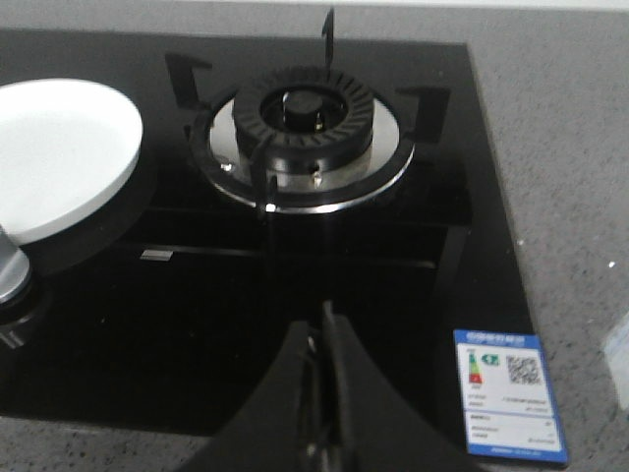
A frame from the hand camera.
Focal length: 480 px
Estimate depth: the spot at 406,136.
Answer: around 37.5 cm
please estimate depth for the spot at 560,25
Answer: around 53.9 cm
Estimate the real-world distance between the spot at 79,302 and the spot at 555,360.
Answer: around 27.9 cm
